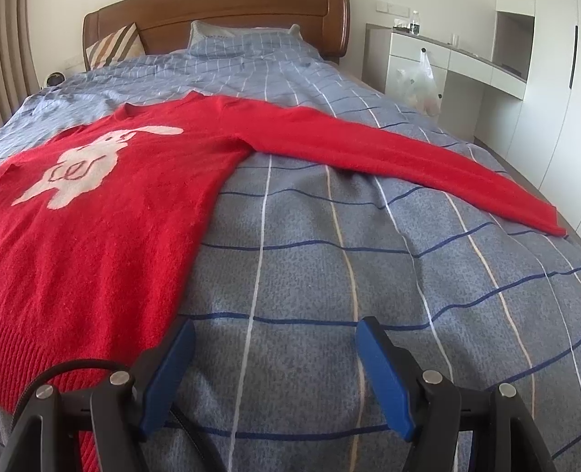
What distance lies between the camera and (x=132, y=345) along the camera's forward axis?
103 mm

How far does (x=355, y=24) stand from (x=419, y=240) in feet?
6.526

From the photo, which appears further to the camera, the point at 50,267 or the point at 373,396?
the point at 50,267

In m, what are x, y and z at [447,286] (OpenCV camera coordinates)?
(0.091, 0.028, 0.143)

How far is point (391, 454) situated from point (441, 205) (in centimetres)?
16.6

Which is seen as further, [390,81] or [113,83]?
[390,81]

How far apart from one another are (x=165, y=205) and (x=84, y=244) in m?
0.062

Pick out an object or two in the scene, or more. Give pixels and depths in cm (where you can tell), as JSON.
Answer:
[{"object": "striped pillow", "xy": [115, 43], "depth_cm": 122.5}, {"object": "wooden headboard", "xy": [224, 3]}, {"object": "white desk", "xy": [452, 57], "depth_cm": 122.2}, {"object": "blue pillow", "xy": [243, 38], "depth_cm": 122.6}, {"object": "red sweater", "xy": [79, 245], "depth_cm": 14.2}, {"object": "hanging plastic bag", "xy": [420, 80], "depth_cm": 129.7}]

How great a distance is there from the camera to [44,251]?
13.1 centimetres

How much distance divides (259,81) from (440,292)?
61.2cm

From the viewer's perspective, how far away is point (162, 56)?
1.119 m

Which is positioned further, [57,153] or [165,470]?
[57,153]

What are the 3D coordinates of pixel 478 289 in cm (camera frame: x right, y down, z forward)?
(10.7, 2.9, 13.1)

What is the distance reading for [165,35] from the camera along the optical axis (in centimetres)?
131.3

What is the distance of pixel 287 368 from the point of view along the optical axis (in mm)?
103

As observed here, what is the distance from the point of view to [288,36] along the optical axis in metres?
1.269

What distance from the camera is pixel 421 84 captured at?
1.309m

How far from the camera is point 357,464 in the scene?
7.9cm
